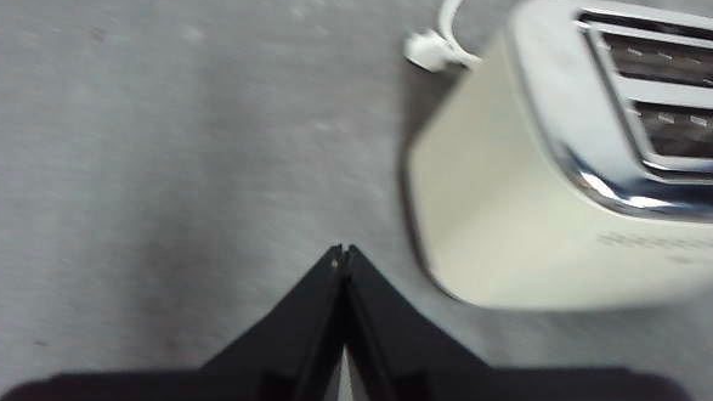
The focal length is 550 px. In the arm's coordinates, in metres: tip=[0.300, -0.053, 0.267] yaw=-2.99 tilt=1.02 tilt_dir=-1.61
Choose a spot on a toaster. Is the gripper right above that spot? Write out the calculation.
Toaster: at (554, 175)
Going straight down, the gripper lands: below the image
Gap right in the image ≈ 0.134 m
Gap up in the image ≈ 0.106 m
Image right, in the arm's axes = (cos(yaw), sin(yaw)) = (cos(-2.99), sin(-2.99)) = (-0.989, -0.151)
Image up, in the arm's axes = (-sin(yaw), cos(yaw)) = (0.151, -0.989)
Move = gap right × image right + gap up × image up = 0.134 × (-0.989, -0.151) + 0.106 × (0.151, -0.989) = (-0.117, -0.125) m
Target = tip + move = (0.300, -0.053) + (-0.117, -0.125) = (0.183, -0.178) m
Distance to move = √((-0.117)² + (-0.125)²) = 0.171 m
Lined up (within 0.02 m)? 0.171 ≥ 0.02, so no
